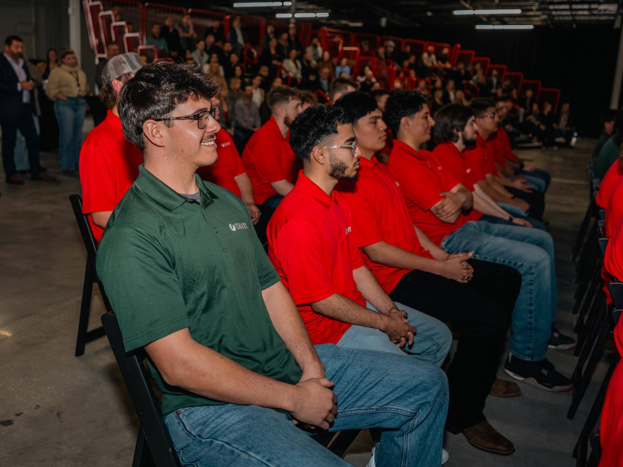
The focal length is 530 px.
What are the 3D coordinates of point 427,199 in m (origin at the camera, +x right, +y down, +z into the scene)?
(0.65, -0.19, 2.97)

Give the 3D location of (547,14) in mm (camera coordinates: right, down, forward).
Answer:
(8684, -8078, 19408)

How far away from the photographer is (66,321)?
125 inches

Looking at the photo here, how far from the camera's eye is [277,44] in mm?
12078

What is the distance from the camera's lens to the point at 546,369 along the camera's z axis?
2.77 m

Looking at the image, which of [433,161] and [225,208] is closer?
[225,208]

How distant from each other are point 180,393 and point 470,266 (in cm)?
165

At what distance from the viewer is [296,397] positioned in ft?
4.42

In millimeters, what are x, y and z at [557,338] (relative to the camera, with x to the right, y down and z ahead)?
(1493, 638, 3195)

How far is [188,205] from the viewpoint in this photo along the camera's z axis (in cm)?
136

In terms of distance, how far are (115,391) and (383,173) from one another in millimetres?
1649

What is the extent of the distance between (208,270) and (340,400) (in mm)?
577

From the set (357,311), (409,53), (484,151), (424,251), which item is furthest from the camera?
(409,53)

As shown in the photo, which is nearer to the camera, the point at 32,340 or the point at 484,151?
the point at 32,340

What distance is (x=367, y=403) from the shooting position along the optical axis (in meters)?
1.54

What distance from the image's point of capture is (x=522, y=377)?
108 inches

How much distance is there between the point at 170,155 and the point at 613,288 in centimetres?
151

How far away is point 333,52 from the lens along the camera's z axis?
15403 mm

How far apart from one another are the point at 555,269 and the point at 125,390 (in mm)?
3550

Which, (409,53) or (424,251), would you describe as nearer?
(424,251)

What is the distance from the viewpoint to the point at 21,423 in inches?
86.3

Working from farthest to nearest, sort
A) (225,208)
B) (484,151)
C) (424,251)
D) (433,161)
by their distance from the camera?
(484,151) → (433,161) → (424,251) → (225,208)

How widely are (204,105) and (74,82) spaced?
22.6 ft
